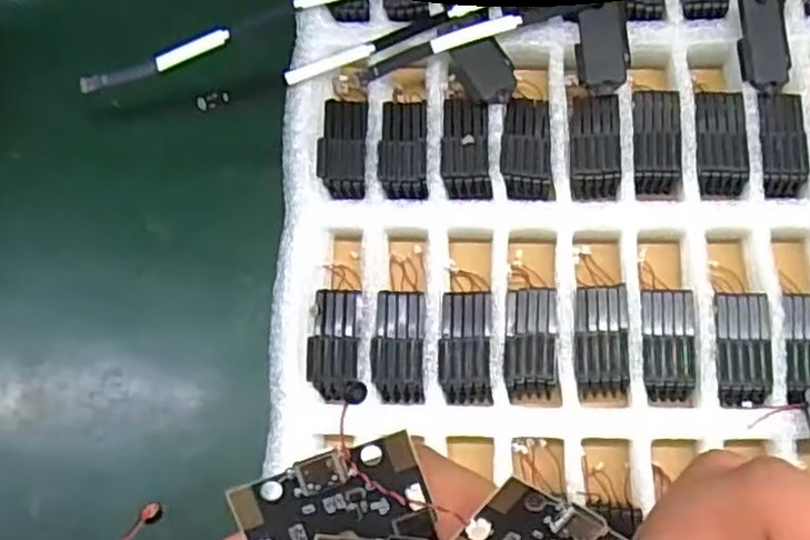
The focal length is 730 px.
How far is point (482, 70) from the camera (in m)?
0.291
